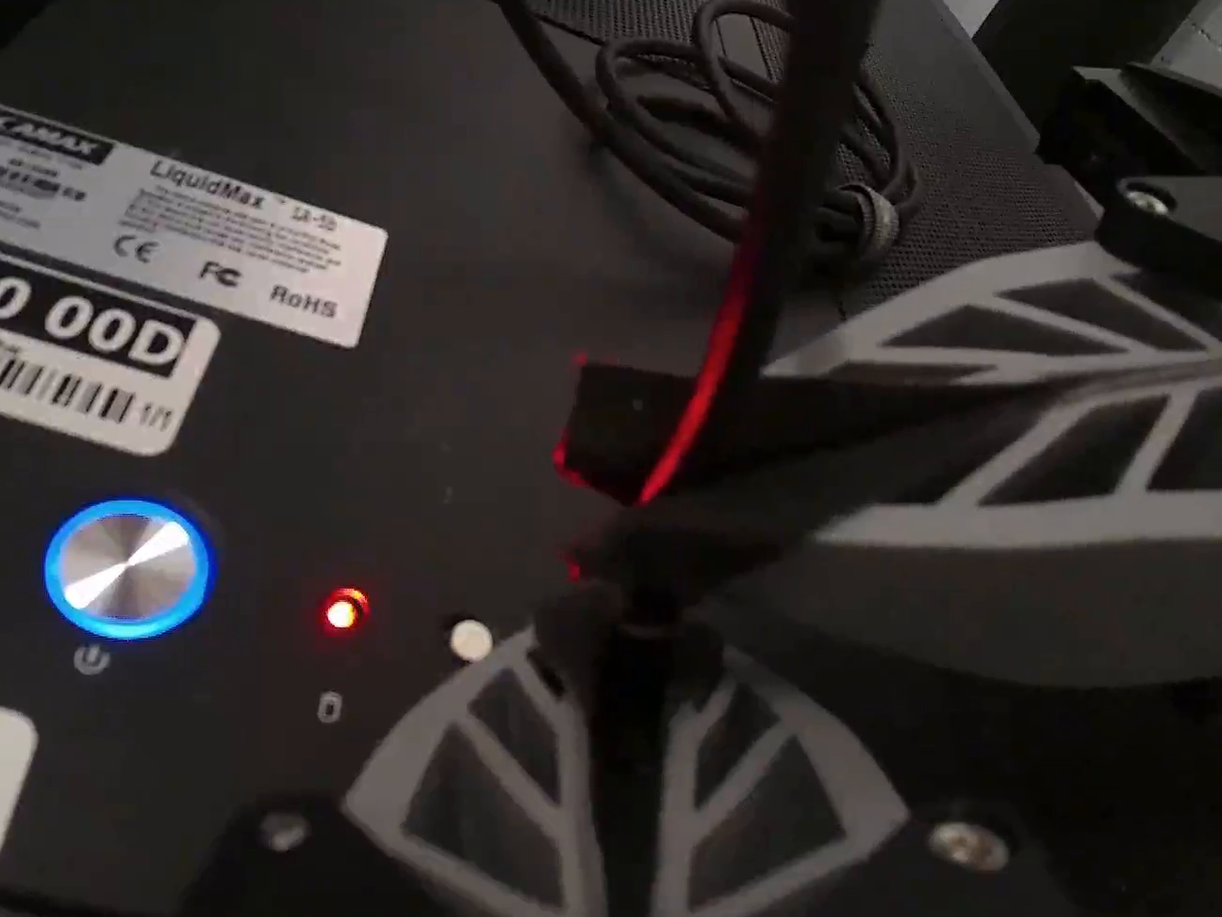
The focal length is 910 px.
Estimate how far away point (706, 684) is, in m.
0.10
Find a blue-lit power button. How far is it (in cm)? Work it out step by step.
Location: (127, 566)
Edges: (44, 571), (210, 571)
Span in pixels = 210 − 44 = 166 px
Actual span ≈ 1.8 cm
Distance from the camera = focal length × actual span ÷ span in pixels = 910 × 1.8 ÷ 166 = 9.9 cm
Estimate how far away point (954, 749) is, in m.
0.13
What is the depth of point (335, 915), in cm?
6.8
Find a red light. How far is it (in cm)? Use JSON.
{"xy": [343, 609], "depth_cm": 10.7}
